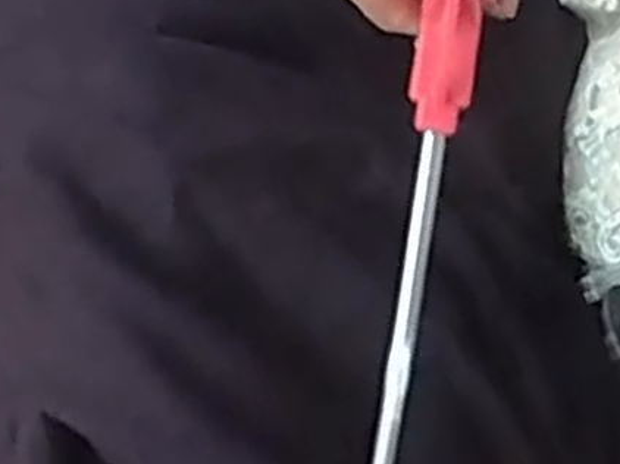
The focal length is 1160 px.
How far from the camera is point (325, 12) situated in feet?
1.41

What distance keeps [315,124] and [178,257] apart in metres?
0.07

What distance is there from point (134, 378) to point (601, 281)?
0.20 meters

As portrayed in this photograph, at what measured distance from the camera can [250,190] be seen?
0.38 metres

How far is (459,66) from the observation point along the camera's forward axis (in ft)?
1.03

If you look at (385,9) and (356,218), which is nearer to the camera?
(385,9)

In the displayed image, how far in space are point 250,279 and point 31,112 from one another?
0.09 m

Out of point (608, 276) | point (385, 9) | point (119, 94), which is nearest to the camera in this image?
point (385, 9)

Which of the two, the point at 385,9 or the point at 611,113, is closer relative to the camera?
the point at 385,9

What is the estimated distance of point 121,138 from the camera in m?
0.37

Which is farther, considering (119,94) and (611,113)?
(611,113)

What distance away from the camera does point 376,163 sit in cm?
40.6

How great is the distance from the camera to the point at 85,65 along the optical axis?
387 millimetres

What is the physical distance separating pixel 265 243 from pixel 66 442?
0.09m

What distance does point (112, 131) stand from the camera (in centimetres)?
37.3

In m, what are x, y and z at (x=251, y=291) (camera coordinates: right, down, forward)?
(-0.018, 0.019, 0.377)

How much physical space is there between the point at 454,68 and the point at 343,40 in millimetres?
121

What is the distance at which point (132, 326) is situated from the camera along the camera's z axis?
36.4 centimetres

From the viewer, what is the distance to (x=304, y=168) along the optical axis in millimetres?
391

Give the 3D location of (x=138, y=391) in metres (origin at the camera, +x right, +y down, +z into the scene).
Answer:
(-0.051, 0.047, 0.359)

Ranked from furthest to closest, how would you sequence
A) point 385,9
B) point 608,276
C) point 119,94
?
point 608,276 > point 119,94 > point 385,9

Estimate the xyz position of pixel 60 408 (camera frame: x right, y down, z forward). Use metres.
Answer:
(-0.073, 0.052, 0.356)

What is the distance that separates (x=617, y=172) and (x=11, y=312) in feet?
0.79
